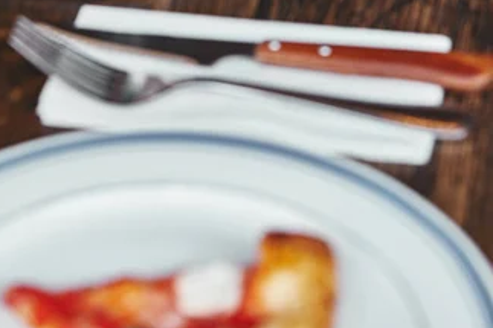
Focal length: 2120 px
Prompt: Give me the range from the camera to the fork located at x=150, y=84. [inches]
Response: About 35.5 in

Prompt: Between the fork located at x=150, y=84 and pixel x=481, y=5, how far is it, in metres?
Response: About 0.197 m

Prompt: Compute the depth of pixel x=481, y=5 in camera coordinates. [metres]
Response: About 1.017 m

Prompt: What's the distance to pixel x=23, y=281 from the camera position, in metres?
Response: About 0.809 m

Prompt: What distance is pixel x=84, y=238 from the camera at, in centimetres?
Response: About 82.5 cm

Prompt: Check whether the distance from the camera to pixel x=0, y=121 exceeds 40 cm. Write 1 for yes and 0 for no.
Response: 1

